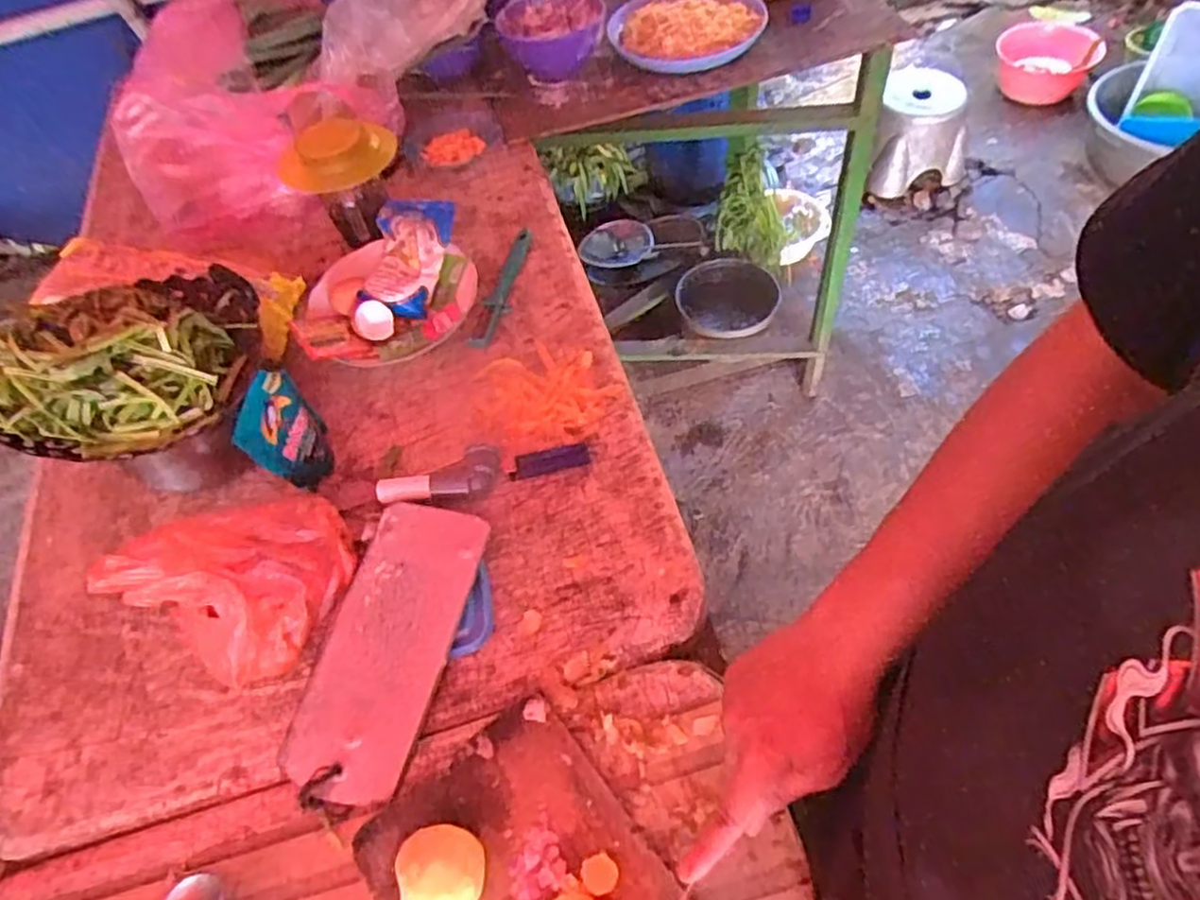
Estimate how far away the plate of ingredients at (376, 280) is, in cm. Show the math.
Opposite edges: (452, 204), (309, 357)
Real size ≈ 22.1 cm
Apparent size = √((452 - 309)² + (357 - 204)²) = 209 px
Focal length ≈ 730 px
Distance = focal length × real size / apparent size = 730 × 22.1 / 209 = 77.2 cm
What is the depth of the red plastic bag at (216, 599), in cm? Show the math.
Opposite edges: (87, 575), (353, 575)
Real size ≈ 21.1 cm
Apparent size = 353 - 87 = 266 px
Distance = focal length × real size / apparent size = 730 × 21.1 / 266 = 57.9 cm
